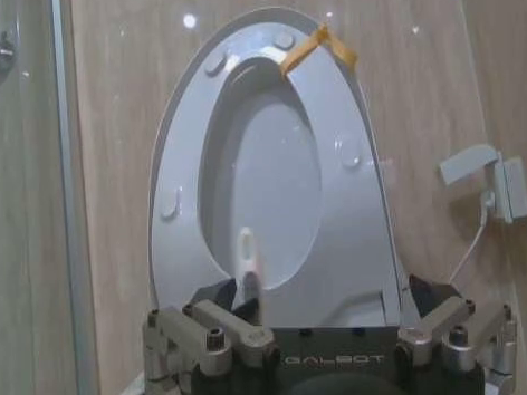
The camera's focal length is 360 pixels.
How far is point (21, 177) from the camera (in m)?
0.939
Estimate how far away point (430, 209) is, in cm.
82.0
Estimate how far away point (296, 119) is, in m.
0.650
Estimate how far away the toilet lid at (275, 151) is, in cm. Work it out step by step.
Actual size ≈ 36.6 cm
Opposite edges: (152, 175), (368, 134)
Apparent size = √((368 − 152)² + (175 − 134)²) = 220 px
Depth = focal length × actual size ÷ apparent size = 360 × 36.6 ÷ 220 = 59.9 cm
